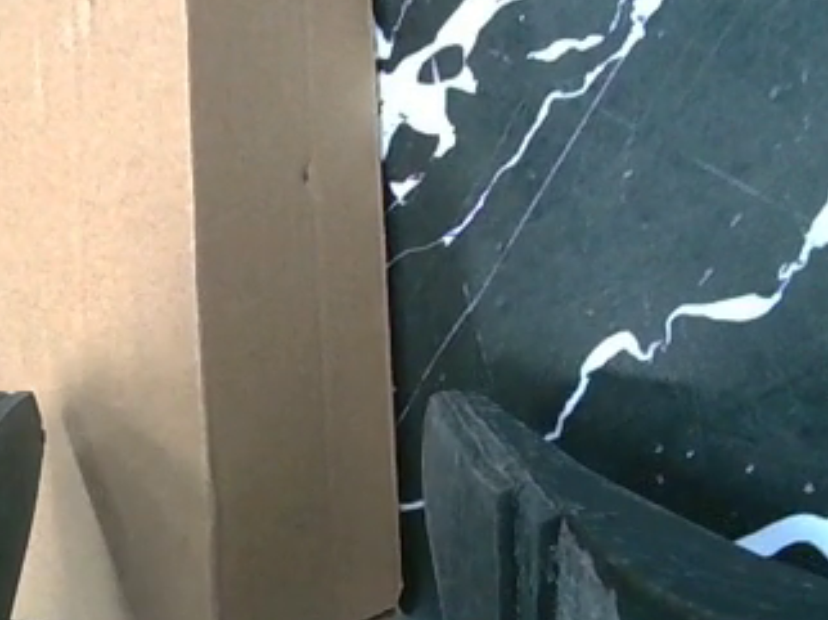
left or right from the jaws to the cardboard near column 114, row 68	Left.
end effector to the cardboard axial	4.5 cm.
